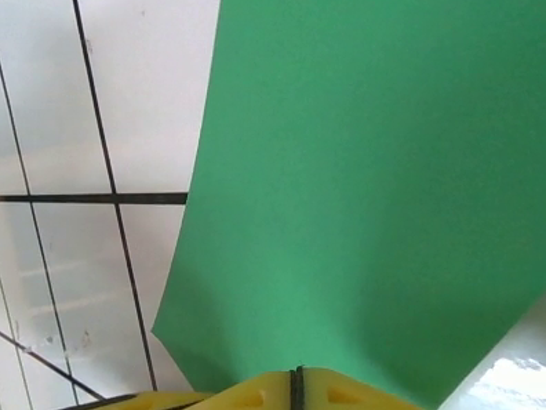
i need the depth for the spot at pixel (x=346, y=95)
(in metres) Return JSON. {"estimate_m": 0.110}
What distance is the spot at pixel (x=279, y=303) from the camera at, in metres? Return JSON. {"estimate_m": 0.143}
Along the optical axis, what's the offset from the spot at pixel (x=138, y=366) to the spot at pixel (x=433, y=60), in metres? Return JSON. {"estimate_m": -0.133}
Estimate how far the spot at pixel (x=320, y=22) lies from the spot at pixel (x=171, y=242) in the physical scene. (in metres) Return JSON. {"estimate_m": 0.097}
